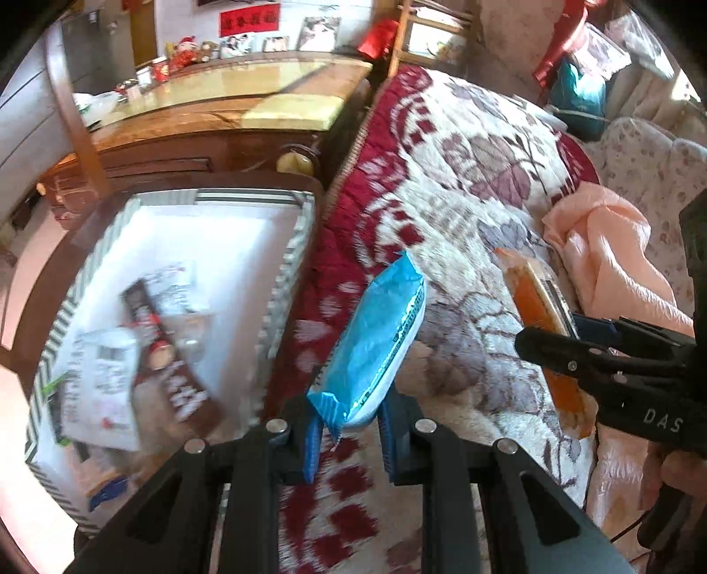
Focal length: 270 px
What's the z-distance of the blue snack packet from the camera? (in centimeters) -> About 8 cm from the camera.
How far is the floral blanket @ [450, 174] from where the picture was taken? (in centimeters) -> Roughly 37 cm.
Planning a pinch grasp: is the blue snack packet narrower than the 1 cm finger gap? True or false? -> False.
